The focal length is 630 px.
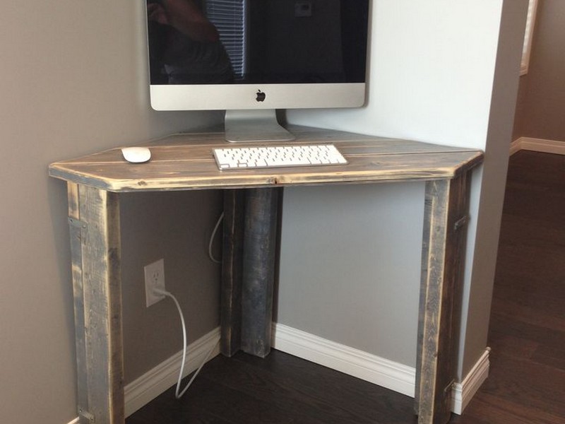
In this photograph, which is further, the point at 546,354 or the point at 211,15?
the point at 546,354

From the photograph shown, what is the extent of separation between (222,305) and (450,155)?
2.96 ft

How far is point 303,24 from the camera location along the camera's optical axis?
1.64m

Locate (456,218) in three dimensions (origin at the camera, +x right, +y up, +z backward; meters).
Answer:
(0.43, -0.01, -1.56)

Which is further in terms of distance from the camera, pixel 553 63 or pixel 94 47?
pixel 553 63

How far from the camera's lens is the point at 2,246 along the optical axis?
1.33 metres

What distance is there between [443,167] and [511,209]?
2.41m

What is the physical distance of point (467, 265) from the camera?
1703mm

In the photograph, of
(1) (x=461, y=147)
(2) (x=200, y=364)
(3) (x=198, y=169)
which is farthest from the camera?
(2) (x=200, y=364)

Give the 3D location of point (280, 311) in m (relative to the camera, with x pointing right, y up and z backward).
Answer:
(-0.01, -0.34, -2.11)

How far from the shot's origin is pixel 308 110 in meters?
1.90

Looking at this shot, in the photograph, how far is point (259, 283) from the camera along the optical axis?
6.55ft

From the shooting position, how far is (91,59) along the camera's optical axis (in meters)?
1.45

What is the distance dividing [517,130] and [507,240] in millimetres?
2176

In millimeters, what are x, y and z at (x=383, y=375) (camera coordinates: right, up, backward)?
(311, -501, -1924)

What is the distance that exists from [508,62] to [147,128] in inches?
37.4

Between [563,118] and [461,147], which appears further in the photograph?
[563,118]

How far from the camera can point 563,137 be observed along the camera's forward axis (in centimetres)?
501

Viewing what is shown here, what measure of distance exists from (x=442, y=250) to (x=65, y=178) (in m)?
0.89

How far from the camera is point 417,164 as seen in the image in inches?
57.0

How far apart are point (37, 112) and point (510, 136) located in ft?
4.14

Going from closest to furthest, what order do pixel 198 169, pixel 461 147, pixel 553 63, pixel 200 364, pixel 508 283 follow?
pixel 198 169, pixel 461 147, pixel 200 364, pixel 508 283, pixel 553 63

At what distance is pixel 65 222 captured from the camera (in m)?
1.47
